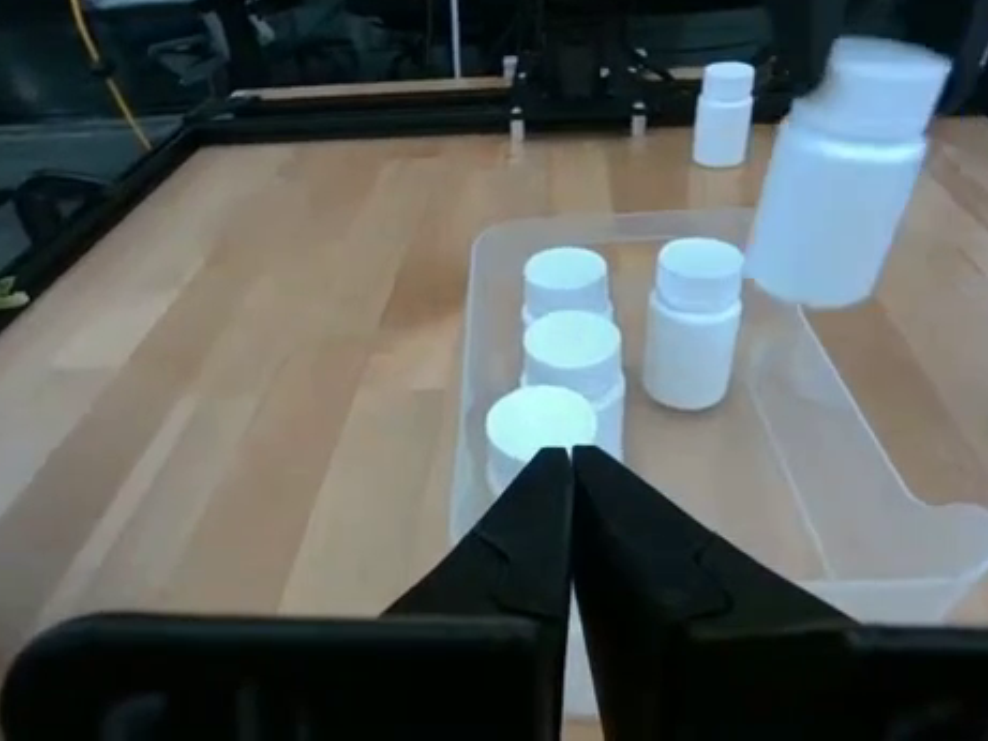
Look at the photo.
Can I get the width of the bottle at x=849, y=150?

3.9cm

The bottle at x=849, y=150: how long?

7.4cm

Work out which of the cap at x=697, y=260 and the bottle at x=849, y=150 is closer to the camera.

The bottle

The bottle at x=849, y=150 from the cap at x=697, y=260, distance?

11.5cm

